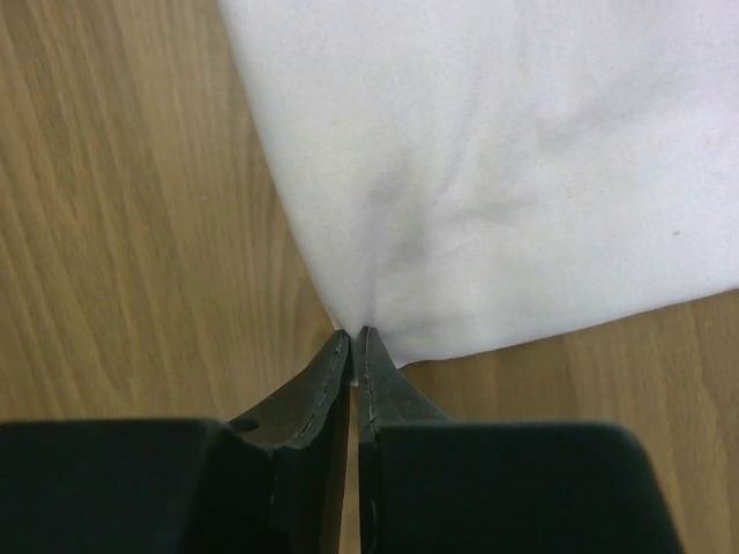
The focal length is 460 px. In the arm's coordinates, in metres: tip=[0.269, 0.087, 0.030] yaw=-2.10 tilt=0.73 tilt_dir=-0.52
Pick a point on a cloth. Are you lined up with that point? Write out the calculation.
Cloth: pixel (504, 172)
Where the gripper would land if it went straight down: (356, 333)
Gap right in the image ≈ 0.047 m
Gap up in the image ≈ 0.053 m
Image right, in the arm's axes = (cos(yaw), sin(yaw)) = (cos(-2.10), sin(-2.10)) = (-0.505, -0.863)
Image up, in the arm's axes = (-sin(yaw), cos(yaw)) = (0.863, -0.505)
Move = gap right × image right + gap up × image up = 0.047 × (-0.505, -0.863) + 0.053 × (0.863, -0.505) = (0.022, -0.067) m
Goal = tip + move = (0.269, 0.087) + (0.022, -0.067) = (0.291, 0.020) m
Distance to move = √(0.022² + (-0.067)²) = 0.071 m
Lined up (within 0.02 m)? 0.071 ≥ 0.02, so no
